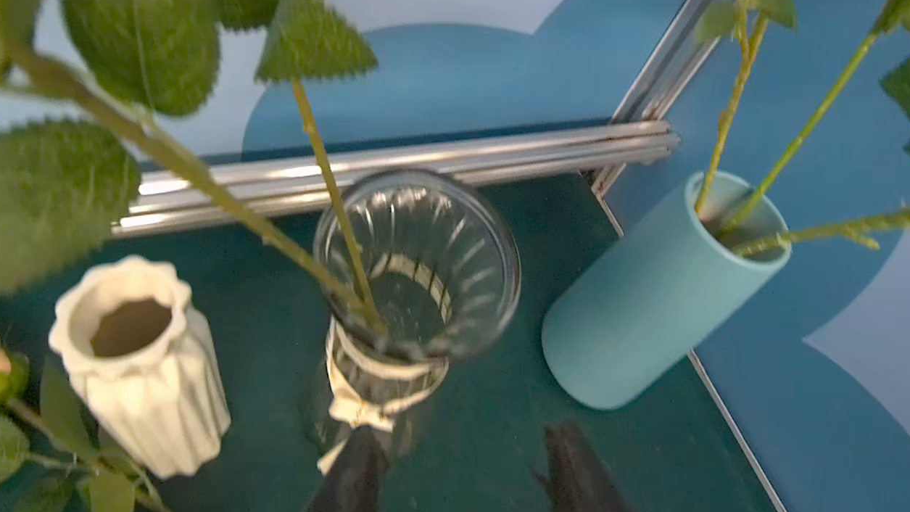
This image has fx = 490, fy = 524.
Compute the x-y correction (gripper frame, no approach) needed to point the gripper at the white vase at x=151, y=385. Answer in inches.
5.5 inches to the left, 3.5 inches down.
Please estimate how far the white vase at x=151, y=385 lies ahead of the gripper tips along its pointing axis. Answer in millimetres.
98 millimetres.
